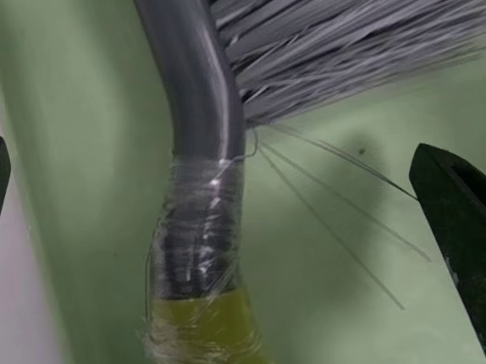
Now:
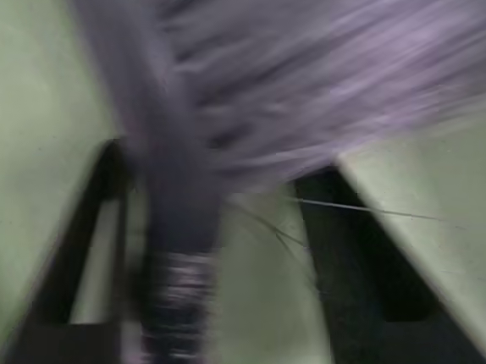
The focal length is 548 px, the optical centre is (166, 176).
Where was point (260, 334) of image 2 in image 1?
[288, 301]
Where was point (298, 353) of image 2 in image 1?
[321, 321]
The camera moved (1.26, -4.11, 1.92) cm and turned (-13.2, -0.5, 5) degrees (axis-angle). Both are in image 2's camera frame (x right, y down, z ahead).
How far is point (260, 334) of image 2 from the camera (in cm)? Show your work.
In image 1: (288, 301)
Lens distortion: small
Without the rotation = (288, 301) rotated by (13.2, 0.5, -5) degrees = (295, 162)
Disparity in y = 162 - 334 = -172 px
Pixels from centre = 162 - 176 = -14 px
Depth = (focal length * move down - pixels from centre * move ahead) / disparity = (548 * (-4.11) - (-14) * 1.92) / (-172) = (-2252.28 - (-26.88)) / (-172) = -2225.4 / (-172) = 12.9 cm
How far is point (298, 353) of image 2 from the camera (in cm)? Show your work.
In image 1: (321, 321)
Lens distortion: small
Without the rotation = (321, 321) rotated by (13.2, 0.5, -5) degrees = (328, 178)
Disparity in y = 178 - 353 = -175 px
Pixels from centre = 178 - 176 = 2 px
Depth = (focal length * move down - pixels from centre * move ahead) / disparity = (548 * (-4.11) - 2 * 1.92) / (-175) = (-2252.28 - 3.84) / (-175) = -2256.12 / (-175) = 12.9 cm
